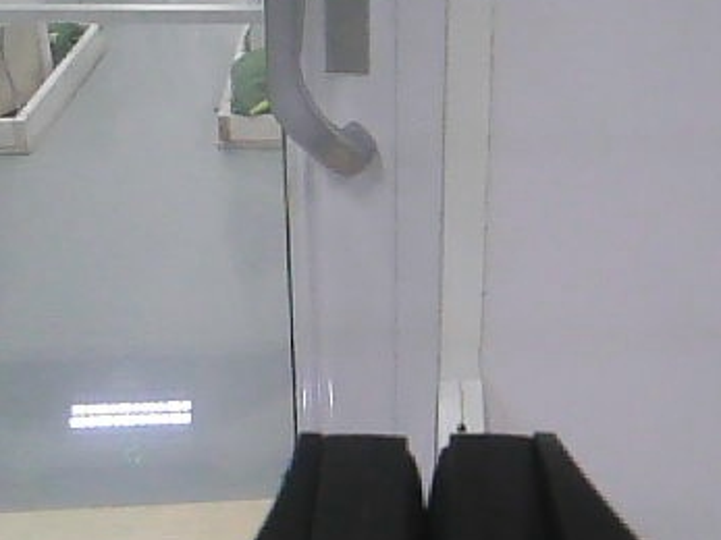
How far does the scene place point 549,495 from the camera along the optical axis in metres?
0.10

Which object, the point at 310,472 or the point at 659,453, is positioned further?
the point at 659,453

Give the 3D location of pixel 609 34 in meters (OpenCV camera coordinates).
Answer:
(0.168, -0.159, 0.684)

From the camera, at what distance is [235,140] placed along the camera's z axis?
710 mm

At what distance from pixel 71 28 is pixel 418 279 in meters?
0.29

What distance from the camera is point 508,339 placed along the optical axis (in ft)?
2.55

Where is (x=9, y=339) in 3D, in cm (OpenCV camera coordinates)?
(-25.3, 5.0, 77.1)

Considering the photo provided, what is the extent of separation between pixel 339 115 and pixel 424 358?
0.668ft

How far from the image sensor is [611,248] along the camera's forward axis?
751 millimetres

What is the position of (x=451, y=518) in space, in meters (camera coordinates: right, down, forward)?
(0.009, 0.023, 0.097)

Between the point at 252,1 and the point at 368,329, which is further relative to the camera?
the point at 368,329

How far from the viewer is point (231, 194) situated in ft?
2.39

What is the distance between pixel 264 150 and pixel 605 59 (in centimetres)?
24.2

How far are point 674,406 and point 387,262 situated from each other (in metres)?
0.27

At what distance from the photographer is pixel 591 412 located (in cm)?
80.6

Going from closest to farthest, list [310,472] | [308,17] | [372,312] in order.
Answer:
[310,472] → [308,17] → [372,312]

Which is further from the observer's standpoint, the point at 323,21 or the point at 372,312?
the point at 372,312

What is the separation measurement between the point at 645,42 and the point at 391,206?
0.21 m

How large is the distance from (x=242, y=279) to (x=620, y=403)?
1.017 ft

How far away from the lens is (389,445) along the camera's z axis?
0.387ft

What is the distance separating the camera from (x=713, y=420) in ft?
2.69

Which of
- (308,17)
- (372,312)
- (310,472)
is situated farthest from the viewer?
(372,312)

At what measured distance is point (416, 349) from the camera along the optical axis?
2.518 feet
